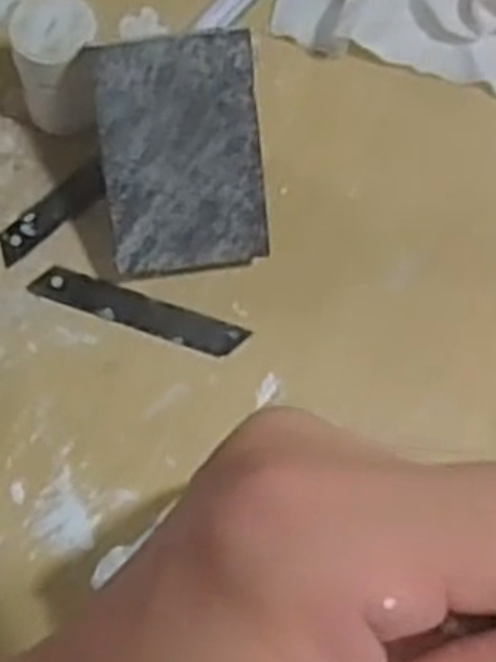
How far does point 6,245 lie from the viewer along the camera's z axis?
0.482m

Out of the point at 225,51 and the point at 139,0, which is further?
the point at 139,0

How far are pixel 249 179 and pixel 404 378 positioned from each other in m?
0.108

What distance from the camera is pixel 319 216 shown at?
0.496 m

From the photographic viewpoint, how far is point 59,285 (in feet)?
1.569

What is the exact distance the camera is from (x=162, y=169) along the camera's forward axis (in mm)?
449

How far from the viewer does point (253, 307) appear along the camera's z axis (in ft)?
1.574

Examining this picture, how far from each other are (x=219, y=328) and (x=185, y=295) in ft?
0.073

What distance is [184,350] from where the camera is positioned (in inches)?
18.47

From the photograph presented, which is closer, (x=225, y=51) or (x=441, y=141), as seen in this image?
(x=225, y=51)

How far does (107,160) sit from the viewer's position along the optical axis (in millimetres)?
445

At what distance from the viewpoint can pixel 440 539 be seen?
15.6cm

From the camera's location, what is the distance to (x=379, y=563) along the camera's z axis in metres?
0.154

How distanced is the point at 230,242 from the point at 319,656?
323 mm

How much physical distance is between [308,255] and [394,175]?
0.056m

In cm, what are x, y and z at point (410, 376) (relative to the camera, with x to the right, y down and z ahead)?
(6.9, 1.9, 46.7)

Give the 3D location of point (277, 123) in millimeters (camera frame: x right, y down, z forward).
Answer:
(14, -100, 512)

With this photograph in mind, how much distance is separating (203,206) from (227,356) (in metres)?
0.067

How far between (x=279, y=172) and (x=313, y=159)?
0.017 m

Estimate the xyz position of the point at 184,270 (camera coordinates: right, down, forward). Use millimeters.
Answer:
(-28, -27, 466)
